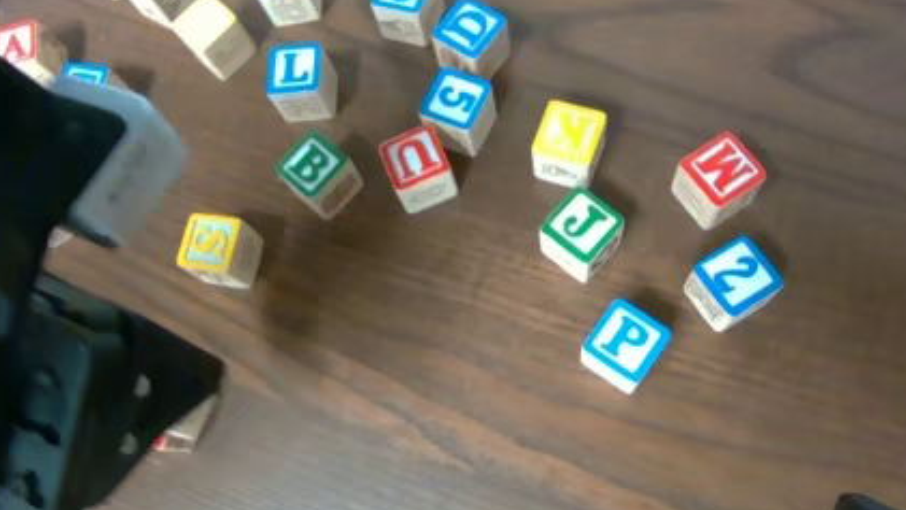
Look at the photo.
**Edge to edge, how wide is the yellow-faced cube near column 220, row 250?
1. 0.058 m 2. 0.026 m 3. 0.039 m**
3

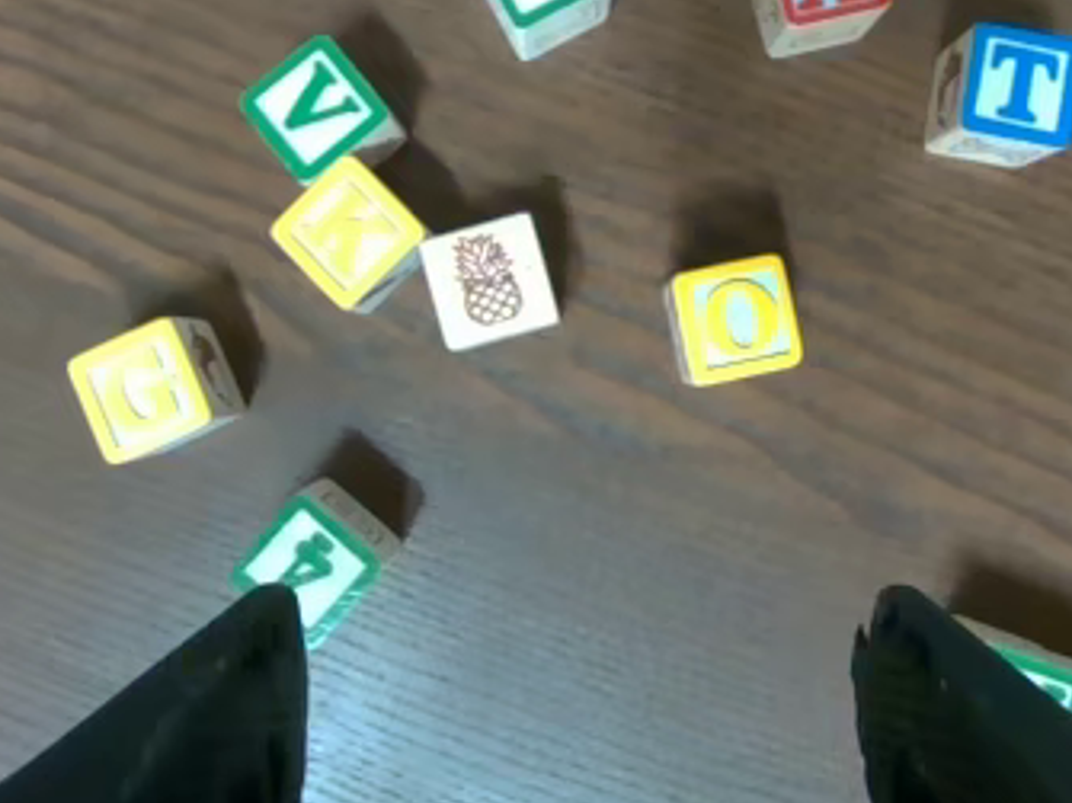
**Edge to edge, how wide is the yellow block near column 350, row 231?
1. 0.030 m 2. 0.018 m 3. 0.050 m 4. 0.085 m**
1

